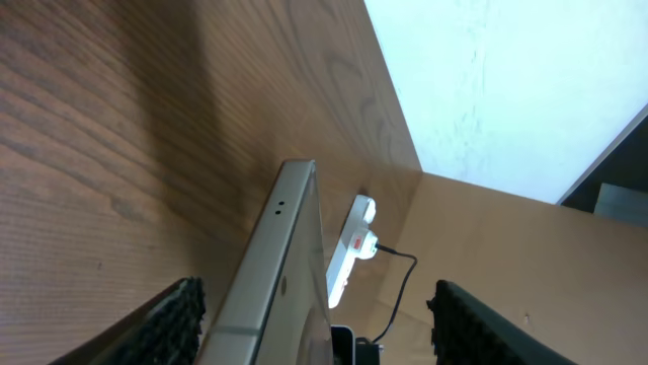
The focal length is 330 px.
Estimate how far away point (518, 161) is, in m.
0.708
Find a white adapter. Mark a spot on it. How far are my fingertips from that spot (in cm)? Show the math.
Where the fingertips would meet: at (323, 299), depth ≈ 9.5 cm
White adapter: at (358, 239), depth ≈ 55.7 cm
Forward = object depth − fingertip depth = 55.7 − 9.5 = 46.2 cm
Right of the fingertips ≈ 5.5 cm
Down from the fingertips ≈ 6.2 cm
Total distance = √(forward² + right² + down²) = √(46.2² + 5.5² + 6.2²) = 46.9 cm
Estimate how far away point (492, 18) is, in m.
0.387
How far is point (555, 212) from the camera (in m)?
0.831
